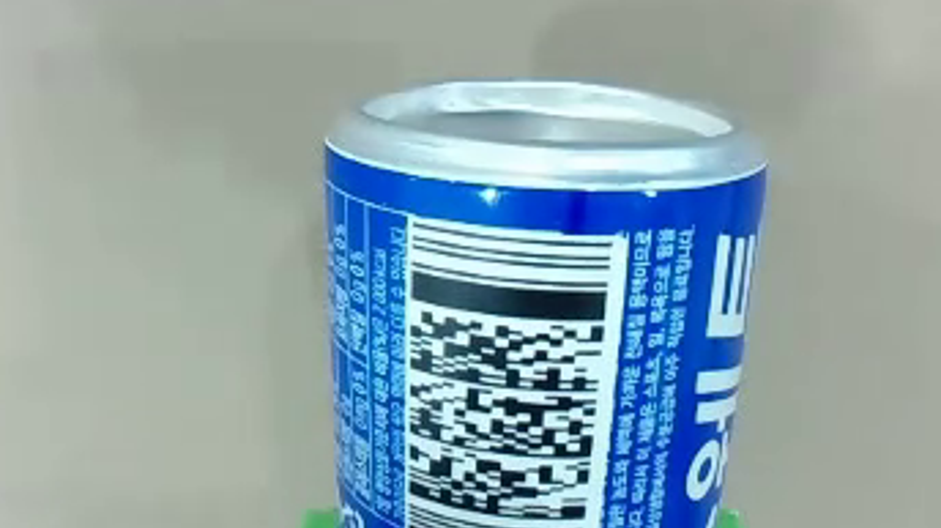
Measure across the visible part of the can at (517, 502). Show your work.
True size ~ 4.5 cm
Edges: (340, 502), (718, 502)
Apparent size = 718 - 340 = 378 px
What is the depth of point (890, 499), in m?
0.210
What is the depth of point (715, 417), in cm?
11.0
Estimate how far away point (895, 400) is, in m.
0.200
